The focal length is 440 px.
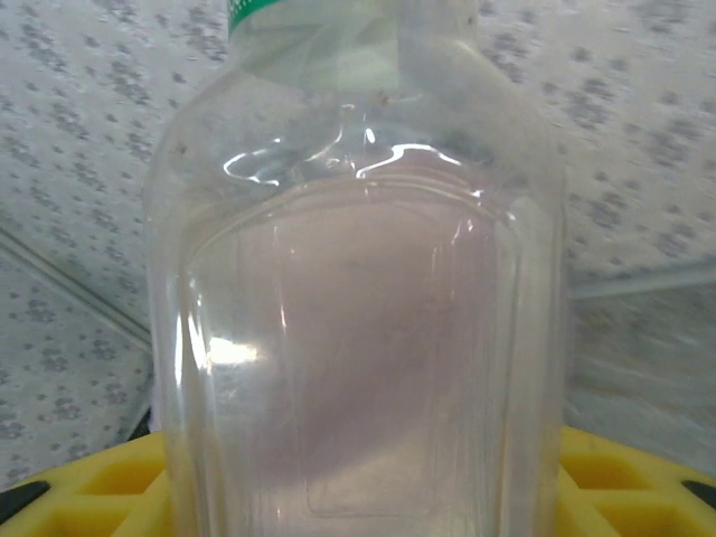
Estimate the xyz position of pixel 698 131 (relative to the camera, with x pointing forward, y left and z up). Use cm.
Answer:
(37.6, -29.5, 12.0)

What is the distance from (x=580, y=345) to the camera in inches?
18.89

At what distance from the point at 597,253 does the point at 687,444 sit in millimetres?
213

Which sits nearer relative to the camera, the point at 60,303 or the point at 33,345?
the point at 33,345

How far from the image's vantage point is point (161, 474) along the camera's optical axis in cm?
7.0

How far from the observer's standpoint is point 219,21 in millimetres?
385

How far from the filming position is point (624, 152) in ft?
1.325

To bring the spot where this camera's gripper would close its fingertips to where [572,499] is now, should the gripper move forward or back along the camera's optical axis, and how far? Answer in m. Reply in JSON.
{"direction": "back", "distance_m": 0.034}

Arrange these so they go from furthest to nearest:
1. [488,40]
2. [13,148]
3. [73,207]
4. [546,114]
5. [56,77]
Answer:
[73,207] → [13,148] → [56,77] → [546,114] → [488,40]

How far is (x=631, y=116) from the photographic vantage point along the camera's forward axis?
0.377m

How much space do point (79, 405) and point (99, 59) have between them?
0.607m

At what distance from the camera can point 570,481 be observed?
0.208 feet

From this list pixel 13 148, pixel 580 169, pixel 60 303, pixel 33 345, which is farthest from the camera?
pixel 60 303

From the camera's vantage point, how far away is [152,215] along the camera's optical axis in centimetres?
59.3

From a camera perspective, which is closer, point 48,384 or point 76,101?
point 76,101

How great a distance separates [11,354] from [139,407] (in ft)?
0.814

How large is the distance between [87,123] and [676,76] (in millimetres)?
592

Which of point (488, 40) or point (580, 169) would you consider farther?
point (580, 169)

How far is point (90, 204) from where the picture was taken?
0.619 m

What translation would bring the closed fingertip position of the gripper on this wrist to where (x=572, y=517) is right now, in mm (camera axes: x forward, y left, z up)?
(-35, -28, 2)

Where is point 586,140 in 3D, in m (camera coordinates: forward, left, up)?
(0.402, -0.211, 0.119)

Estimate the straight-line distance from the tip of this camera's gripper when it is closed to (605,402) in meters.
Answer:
0.428

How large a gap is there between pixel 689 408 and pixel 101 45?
2.148ft

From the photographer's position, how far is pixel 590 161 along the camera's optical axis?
16.44 inches

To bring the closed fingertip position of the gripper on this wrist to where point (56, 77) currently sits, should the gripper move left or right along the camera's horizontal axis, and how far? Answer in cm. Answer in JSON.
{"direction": "left", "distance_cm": 32.6}

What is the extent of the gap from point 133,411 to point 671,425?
0.867m

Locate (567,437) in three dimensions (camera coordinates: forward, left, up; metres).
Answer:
(0.075, -0.036, -0.029)
